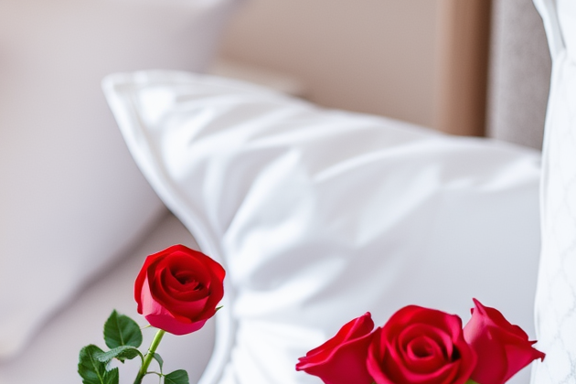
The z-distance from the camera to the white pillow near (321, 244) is 1.60 metres.
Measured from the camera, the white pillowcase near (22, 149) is 1.91 metres away.
